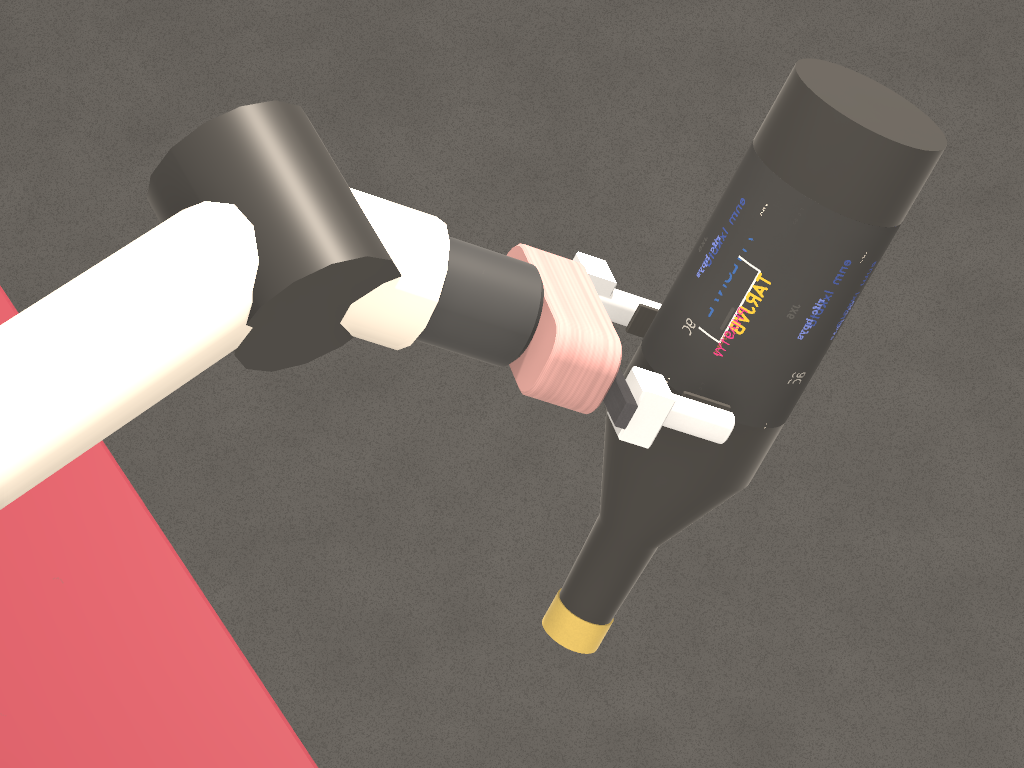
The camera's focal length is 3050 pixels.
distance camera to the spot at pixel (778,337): 1.4 m
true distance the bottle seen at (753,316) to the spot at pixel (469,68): 1.5 m
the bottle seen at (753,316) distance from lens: 1.4 m
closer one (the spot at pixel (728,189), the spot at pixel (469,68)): the spot at pixel (728,189)
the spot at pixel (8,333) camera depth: 1.2 m
